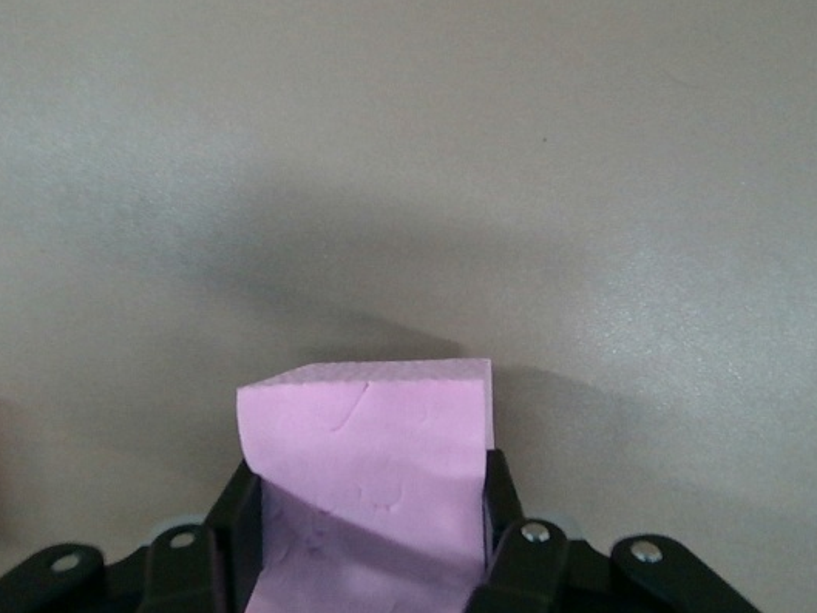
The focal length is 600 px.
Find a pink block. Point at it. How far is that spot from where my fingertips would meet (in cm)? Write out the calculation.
Where the fingertips would meet: pixel (374, 476), depth: about 16.4 cm
Pink block: pixel (368, 450), depth: about 13.1 cm
Ahead = object depth - fingertip depth = 13.1 - 16.4 = -3.3 cm
Right of the fingertips: about 0.1 cm
Down from the fingertips: about -1.8 cm
Total distance = sqrt(ahead^2 + right^2 + down^2) = sqrt((-3.3)^2 + 0.1^2 + (-1.8)^2) = 3.8 cm
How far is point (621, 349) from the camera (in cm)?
20.5
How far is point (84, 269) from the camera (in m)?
0.236
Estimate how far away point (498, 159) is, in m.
0.215
